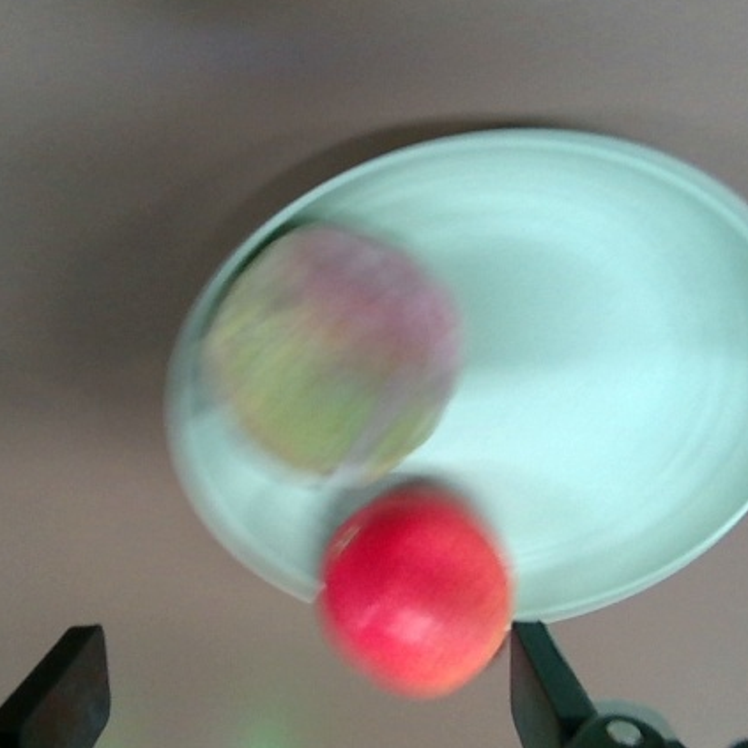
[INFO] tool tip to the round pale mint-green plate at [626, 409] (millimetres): 162
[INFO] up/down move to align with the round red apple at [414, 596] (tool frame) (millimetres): down: 29
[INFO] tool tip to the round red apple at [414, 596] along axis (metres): 0.09
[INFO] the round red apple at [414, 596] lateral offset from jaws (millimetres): right: 34
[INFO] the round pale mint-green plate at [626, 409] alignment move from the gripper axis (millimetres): right: 117 and up: 39
